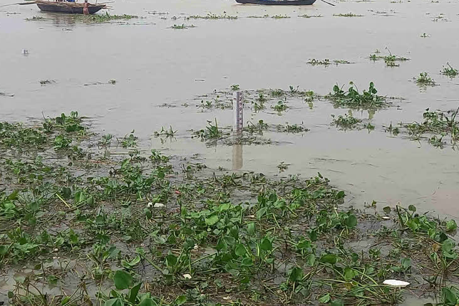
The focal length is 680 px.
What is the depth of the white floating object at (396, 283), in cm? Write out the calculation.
Endpoints: (382, 282), (409, 284)
Real span ≈ 18.9 cm
Apparent span = √((409 − 382)² + (284 − 282)²) = 27 px
Distance from the camera = focal length × real span ÷ apparent span = 680 × 18.9 ÷ 27 = 476.0 cm
